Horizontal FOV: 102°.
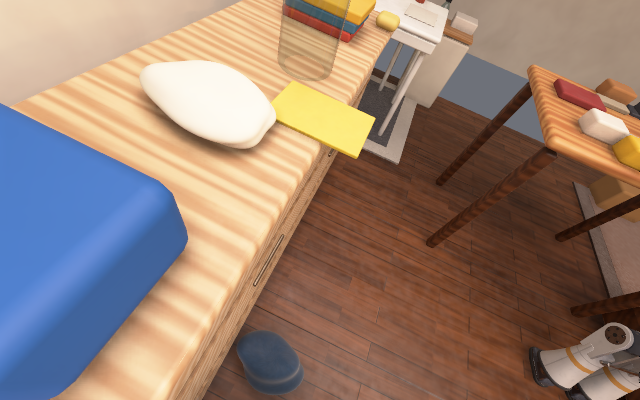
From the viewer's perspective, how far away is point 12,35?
21.48 inches

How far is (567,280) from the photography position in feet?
5.22

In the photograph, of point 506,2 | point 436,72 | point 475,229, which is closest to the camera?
point 475,229

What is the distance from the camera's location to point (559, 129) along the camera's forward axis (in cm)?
87.4

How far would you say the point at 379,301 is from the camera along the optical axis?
1251 mm

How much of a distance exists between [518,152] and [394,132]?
1.21 metres

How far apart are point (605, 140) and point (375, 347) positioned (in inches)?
44.62

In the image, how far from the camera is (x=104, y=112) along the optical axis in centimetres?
54.0

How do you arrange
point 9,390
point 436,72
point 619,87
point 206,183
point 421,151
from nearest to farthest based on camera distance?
point 9,390, point 206,183, point 619,87, point 421,151, point 436,72

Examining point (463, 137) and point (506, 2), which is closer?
point (463, 137)

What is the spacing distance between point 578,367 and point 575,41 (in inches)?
140.59

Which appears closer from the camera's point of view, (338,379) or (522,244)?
(338,379)

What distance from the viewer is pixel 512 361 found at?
123.3 cm

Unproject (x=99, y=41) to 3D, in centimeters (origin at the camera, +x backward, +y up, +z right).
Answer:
(-70.4, 42.7, -59.4)

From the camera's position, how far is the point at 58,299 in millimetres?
229

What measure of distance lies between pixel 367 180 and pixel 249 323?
1062 mm

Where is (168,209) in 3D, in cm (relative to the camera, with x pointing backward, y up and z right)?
(-31.4, -1.1, -18.2)

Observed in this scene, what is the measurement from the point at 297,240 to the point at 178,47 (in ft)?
3.01

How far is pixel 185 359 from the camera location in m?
0.35

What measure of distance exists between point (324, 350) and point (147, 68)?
3.644 feet

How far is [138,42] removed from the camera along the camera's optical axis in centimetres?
80.7

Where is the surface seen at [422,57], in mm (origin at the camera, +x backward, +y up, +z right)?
(-1469, 801, 576)

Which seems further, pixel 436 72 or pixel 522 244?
pixel 436 72
